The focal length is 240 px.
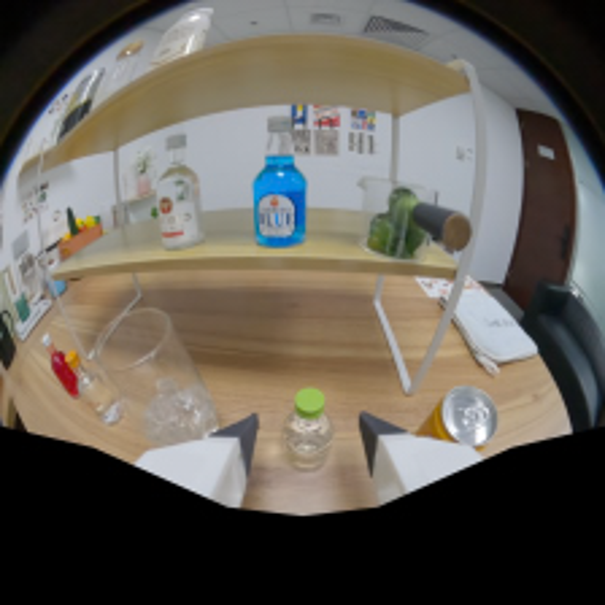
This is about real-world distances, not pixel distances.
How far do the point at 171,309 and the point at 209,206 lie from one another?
1.791m

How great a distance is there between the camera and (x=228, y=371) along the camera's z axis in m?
0.270

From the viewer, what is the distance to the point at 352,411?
22.7 centimetres

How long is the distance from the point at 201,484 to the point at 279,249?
151 mm

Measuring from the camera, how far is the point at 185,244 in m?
0.171

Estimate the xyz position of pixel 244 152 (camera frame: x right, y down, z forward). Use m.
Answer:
(-0.472, -1.232, 1.585)

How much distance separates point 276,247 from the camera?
0.169 meters

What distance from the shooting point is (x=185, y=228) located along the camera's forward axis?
16.4 centimetres

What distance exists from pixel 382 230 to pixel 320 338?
0.204m

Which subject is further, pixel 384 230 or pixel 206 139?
pixel 206 139

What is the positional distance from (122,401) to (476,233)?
0.880 feet

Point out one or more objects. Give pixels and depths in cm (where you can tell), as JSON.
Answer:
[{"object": "pale wooden shelf", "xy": [257, 257], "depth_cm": 15.7}, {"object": "blue bottle", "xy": [276, 195], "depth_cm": 14.7}, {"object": "dark cylinder", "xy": [436, 222], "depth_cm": 10.1}, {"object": "green cap", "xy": [309, 401]}, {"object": "clear plastic cup", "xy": [152, 371]}, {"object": "dark chair", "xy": [571, 338]}]

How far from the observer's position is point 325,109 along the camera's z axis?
137.3cm

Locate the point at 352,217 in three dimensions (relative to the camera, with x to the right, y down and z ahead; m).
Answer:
(0.062, -0.108, 0.276)

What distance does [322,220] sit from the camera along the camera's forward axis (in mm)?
253

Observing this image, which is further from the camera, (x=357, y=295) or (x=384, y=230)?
(x=357, y=295)

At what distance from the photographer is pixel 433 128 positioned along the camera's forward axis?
1349 mm

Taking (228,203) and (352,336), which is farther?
(228,203)
